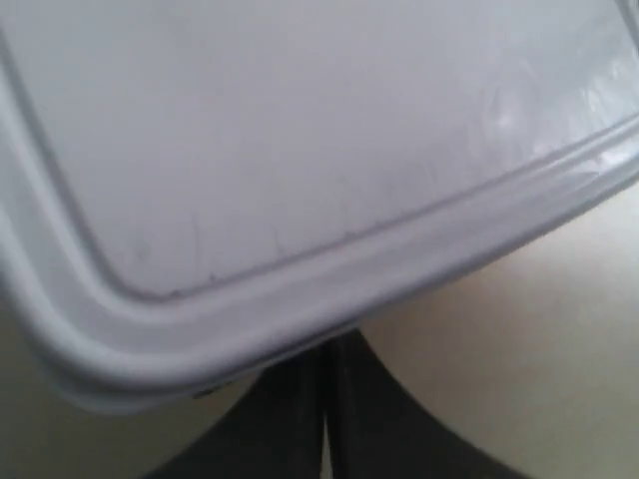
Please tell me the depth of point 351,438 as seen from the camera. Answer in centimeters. 6.8 cm
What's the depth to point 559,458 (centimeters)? 18.5 cm
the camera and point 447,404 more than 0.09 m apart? yes
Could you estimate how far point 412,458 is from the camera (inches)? 2.4 in
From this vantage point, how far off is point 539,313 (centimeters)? 19.4 cm
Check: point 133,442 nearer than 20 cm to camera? yes
